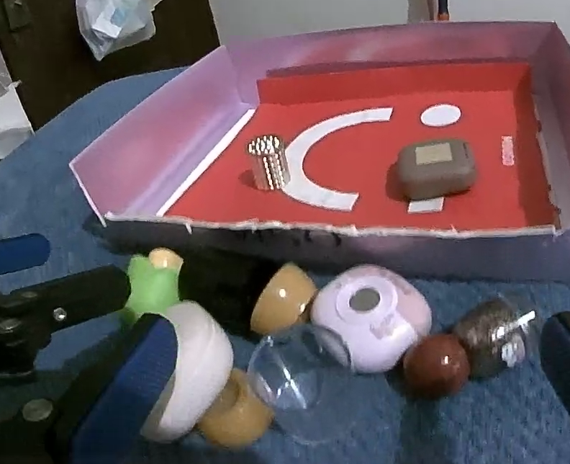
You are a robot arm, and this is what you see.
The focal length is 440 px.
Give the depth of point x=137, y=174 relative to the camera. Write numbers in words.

Thirteen inches

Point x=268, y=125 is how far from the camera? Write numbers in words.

Sixteen inches

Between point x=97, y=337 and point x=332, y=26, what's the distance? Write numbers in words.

Fifty inches

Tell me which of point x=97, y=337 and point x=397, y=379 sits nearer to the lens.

Point x=397, y=379

